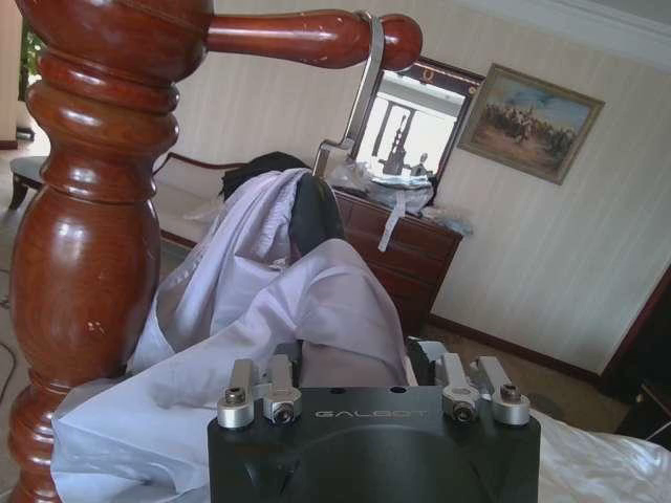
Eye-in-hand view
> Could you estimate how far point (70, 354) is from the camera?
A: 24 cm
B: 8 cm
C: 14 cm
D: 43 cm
A
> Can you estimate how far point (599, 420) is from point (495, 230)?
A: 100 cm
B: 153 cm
B
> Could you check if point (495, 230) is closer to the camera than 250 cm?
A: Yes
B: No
B
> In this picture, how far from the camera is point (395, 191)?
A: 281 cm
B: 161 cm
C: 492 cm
A
